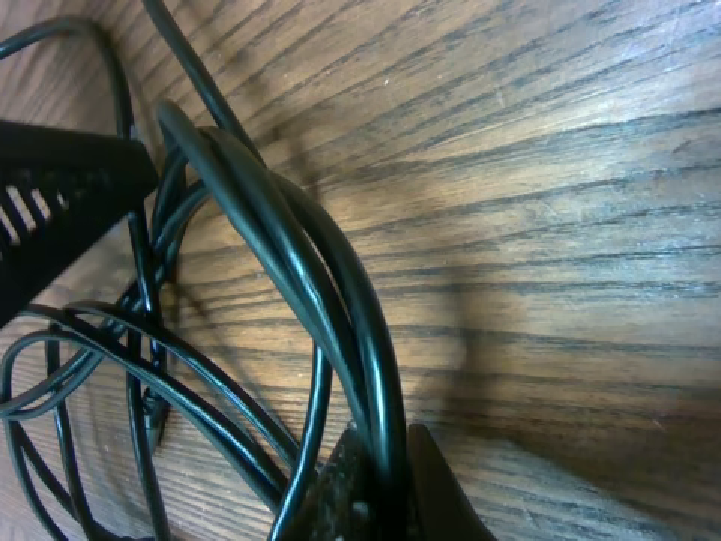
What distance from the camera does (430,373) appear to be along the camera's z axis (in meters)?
0.106

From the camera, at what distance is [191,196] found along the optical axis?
5.48 inches

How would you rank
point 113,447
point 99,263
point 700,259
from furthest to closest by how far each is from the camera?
1. point 113,447
2. point 99,263
3. point 700,259

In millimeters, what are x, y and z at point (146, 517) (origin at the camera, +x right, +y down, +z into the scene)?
(-92, 107, 218)

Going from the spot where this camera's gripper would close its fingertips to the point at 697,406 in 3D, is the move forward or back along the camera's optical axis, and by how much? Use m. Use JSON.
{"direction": "back", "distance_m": 0.022}

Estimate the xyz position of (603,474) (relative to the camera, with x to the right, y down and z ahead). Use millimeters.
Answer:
(44, 37, 85)

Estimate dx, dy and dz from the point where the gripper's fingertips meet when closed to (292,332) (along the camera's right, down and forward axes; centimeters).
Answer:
(-2.6, -1.8, 3.9)

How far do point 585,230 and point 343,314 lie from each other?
4.3 cm

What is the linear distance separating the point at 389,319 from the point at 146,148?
0.094m

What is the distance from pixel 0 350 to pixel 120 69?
0.227 meters

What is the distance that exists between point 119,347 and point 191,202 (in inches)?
2.54

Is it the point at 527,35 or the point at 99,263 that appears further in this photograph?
the point at 99,263

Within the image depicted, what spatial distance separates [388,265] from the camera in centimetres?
10.9

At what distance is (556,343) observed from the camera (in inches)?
3.40

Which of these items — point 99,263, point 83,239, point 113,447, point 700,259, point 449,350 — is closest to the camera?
point 700,259

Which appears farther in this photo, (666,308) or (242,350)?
(242,350)

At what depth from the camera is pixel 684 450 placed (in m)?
0.075

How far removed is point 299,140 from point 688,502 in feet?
0.354

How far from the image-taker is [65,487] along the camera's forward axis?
0.276 m

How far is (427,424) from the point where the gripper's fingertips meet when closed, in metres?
0.016

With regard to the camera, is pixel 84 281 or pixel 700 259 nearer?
pixel 700 259

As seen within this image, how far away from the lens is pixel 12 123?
4.91 inches

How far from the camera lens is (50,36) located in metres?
0.197

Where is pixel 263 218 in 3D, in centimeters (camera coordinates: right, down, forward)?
(-1.6, -0.9, 8.2)

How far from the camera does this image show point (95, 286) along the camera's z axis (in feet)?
0.690

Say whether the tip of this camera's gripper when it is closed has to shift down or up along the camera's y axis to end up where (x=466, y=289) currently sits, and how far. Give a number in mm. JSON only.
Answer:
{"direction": "up", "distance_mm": 31}
